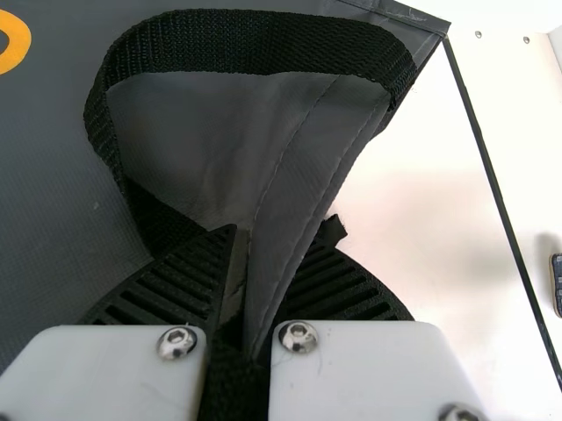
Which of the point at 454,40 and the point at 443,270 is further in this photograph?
the point at 454,40

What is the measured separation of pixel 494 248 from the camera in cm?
45.6

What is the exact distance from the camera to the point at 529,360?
1.440ft

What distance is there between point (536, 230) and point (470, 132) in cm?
18.0

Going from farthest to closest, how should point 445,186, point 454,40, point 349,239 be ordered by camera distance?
point 454,40, point 445,186, point 349,239

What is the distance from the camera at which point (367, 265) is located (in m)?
0.37

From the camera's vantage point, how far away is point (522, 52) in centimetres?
60.0

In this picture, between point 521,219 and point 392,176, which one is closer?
point 392,176

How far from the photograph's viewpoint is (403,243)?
39.4 centimetres

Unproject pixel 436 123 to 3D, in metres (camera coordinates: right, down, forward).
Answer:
(0.212, -0.112, 0.465)

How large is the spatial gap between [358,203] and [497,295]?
0.23 m

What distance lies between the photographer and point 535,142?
21.83 inches

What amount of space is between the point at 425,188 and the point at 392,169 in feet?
0.17

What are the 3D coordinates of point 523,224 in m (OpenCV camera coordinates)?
(0.355, 0.028, 0.495)

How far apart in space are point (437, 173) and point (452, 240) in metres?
0.09

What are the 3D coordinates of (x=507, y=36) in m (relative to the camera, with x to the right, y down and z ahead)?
(0.397, -0.295, 0.592)

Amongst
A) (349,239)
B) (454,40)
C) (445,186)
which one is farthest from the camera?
(454,40)

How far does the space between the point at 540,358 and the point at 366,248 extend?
30.4cm

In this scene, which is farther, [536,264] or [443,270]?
[536,264]

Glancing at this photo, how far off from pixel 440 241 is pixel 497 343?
0.15 metres

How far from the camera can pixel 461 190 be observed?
0.46 metres

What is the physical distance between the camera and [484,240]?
0.45 m

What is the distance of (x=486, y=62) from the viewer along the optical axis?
0.55m
